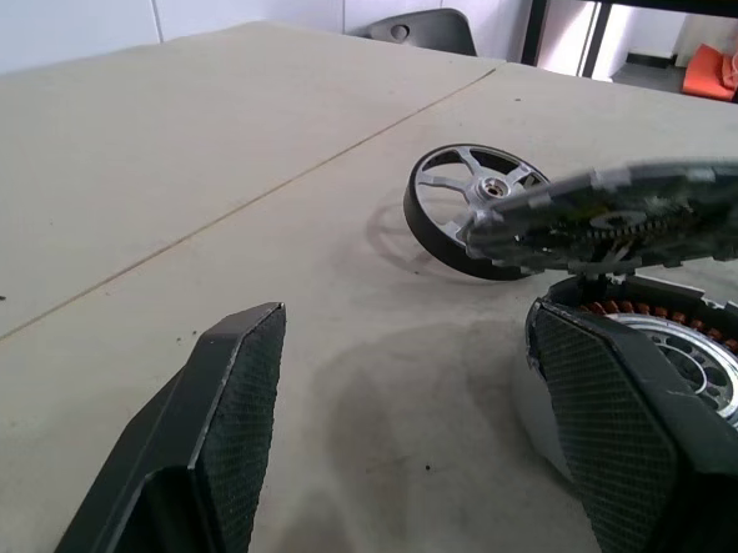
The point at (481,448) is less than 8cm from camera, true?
no
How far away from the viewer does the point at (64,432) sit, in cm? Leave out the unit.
14.8
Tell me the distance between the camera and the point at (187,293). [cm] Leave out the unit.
20.6
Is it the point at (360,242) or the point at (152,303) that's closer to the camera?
point at (152,303)
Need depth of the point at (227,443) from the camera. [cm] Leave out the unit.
6.6
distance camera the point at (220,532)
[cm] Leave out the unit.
6.2
